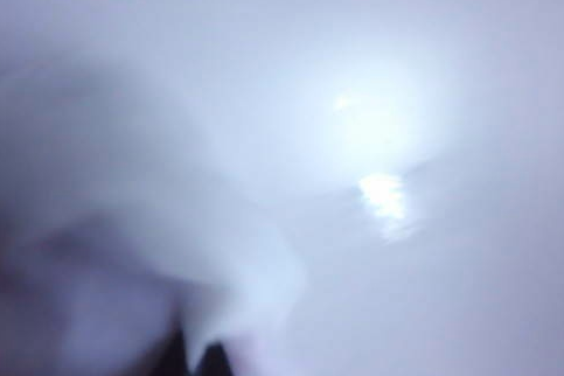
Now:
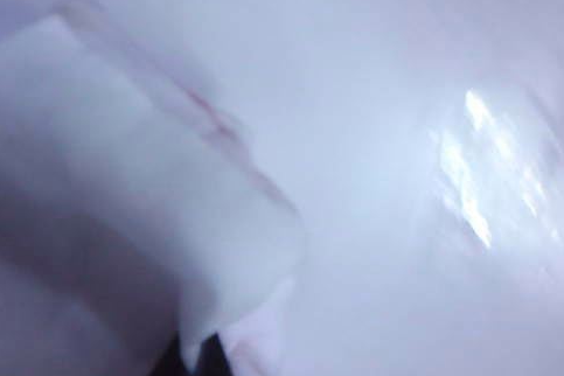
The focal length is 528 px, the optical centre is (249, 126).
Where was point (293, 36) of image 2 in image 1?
out of view
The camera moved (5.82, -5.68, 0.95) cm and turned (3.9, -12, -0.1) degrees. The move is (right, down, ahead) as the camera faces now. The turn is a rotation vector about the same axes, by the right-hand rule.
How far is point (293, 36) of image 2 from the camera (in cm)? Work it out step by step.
Match in image 1: out of view, so can't triangulate
Depth: about 14.1 cm
